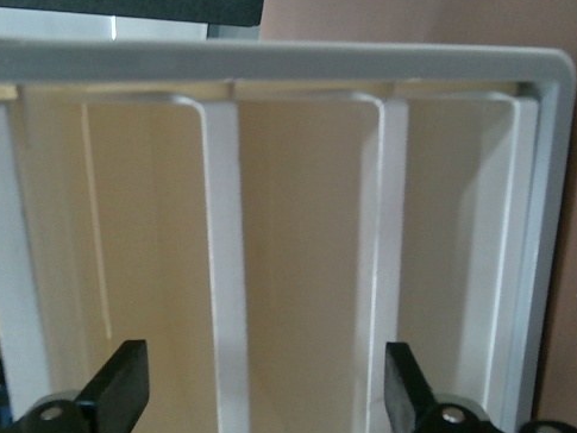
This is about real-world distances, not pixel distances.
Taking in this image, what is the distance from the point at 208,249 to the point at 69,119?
3.24 inches

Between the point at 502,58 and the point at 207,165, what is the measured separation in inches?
4.77

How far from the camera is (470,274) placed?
0.234 m

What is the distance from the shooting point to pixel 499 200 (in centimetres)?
21.2

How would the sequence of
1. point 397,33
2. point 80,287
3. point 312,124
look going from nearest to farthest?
point 80,287 → point 312,124 → point 397,33

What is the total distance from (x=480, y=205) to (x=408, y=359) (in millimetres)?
112

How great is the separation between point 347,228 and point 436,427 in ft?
0.373

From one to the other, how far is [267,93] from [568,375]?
191 mm

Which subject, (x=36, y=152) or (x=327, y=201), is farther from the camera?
(x=327, y=201)

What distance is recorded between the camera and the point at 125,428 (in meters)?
0.137

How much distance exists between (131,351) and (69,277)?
40 millimetres

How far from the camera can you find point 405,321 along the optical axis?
0.917ft

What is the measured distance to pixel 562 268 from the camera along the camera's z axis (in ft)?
0.705

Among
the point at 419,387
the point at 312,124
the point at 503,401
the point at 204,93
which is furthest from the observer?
the point at 503,401

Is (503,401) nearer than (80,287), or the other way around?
(80,287)

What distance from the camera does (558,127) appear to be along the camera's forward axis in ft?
0.638

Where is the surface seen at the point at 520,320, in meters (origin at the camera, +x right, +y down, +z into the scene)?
(0.111, 0.050, 0.220)

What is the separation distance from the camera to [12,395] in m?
0.146

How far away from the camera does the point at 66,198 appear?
163 millimetres

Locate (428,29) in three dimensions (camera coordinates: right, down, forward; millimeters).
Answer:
(90, -121, 290)

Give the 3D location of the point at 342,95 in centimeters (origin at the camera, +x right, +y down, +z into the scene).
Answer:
(2.0, -4.4, 16.7)

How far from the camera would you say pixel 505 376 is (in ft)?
0.752

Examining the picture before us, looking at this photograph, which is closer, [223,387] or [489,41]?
[223,387]
